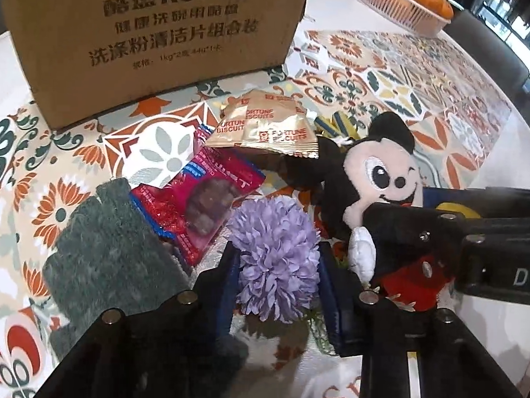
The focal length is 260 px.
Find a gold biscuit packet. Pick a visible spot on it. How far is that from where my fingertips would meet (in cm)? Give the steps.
Where the fingertips would meet: pixel (277, 251), depth ≈ 13.1 cm
Gold biscuit packet: pixel (260, 119), depth ≈ 15.2 cm
Ahead = object depth − fingertip depth = 15.2 − 13.1 = 2.1 cm
Right of the fingertips ≈ -1.0 cm
Down from the fingertips ≈ -7.3 cm
Distance = √(ahead² + right² + down²) = √(2.1² + (-1.0)² + (-7.3)²) = 7.7 cm
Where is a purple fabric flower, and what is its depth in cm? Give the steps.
Pixel: (276, 236)
Opposite edges: (241, 265), (319, 254)
Apparent size = √((319 − 241)² + (265 − 254)²) = 79 px
True size ≈ 3.2 cm
Distance = focal length × true size / apparent size = 260 × 3.2 / 79 = 10.5 cm
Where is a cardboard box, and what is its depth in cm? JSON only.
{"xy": [121, 10], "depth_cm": 11.5}
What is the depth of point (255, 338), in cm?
13.2
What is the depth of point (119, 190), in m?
0.12
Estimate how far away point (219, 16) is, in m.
0.16
